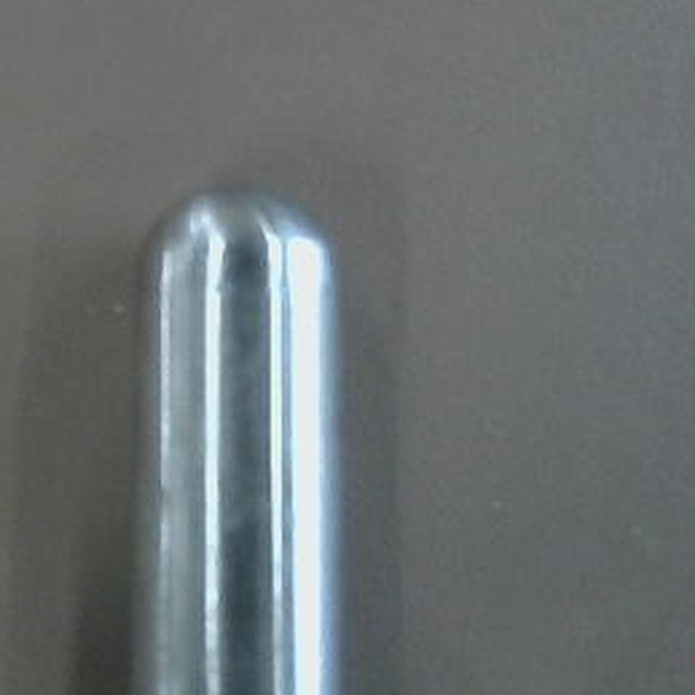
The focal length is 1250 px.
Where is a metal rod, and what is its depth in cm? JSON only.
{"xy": [240, 422], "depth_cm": 14.7}
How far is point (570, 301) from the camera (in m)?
0.164
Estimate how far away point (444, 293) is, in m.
0.163
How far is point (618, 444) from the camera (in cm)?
16.3
